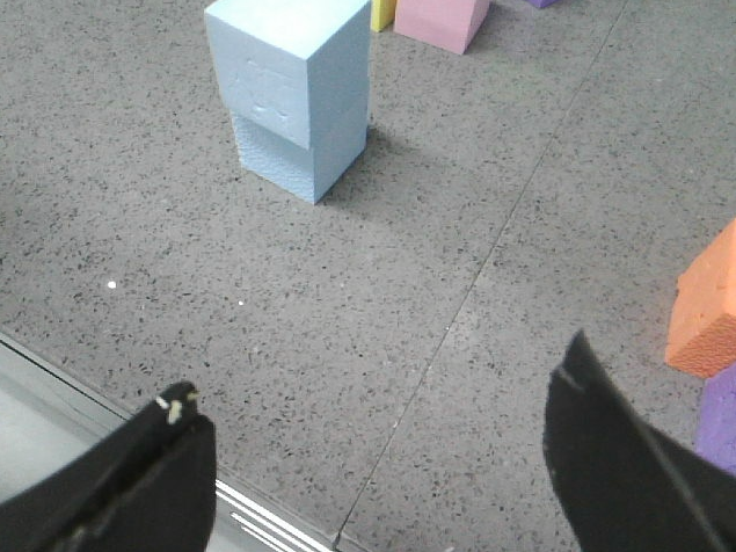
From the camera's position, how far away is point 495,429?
29.4 cm

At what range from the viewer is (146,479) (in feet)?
0.289

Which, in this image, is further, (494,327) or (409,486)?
(494,327)

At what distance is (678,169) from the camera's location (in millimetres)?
398

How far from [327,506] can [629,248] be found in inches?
9.36

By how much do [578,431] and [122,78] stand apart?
41.5cm

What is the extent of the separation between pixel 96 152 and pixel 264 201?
0.118 meters

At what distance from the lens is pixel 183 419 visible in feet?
0.331

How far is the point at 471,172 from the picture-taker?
15.16 inches

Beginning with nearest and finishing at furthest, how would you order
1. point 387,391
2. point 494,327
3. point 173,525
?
point 173,525, point 387,391, point 494,327

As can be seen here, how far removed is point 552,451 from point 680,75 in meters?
0.443

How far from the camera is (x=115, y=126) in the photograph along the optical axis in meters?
0.387

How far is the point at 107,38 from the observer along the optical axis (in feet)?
1.423

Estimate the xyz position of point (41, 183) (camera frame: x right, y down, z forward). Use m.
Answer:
(-0.205, -0.058, 0.358)

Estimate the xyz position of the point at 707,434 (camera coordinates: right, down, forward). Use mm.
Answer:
(167, 78, 287)

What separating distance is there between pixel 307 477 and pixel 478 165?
0.230m

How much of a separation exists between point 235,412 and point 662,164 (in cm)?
32.7

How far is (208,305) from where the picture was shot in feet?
1.052

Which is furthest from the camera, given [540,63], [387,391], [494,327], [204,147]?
[540,63]

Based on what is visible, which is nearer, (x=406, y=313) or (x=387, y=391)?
(x=387, y=391)

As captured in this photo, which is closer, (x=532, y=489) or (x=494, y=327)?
(x=532, y=489)

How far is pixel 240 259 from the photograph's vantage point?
338 mm

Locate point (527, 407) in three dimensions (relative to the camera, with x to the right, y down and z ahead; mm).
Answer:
(83, 69, 302)
